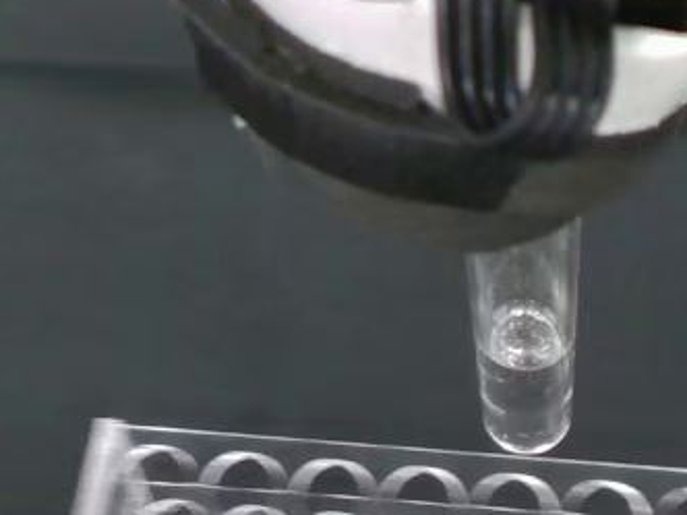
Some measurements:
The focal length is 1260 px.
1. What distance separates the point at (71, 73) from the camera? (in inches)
20.3 in
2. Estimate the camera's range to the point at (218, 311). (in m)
0.452 m
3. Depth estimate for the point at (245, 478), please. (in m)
0.403 m
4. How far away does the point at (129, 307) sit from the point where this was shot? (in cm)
45.3 cm
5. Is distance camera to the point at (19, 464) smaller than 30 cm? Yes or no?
No
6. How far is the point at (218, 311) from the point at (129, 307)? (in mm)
32 mm
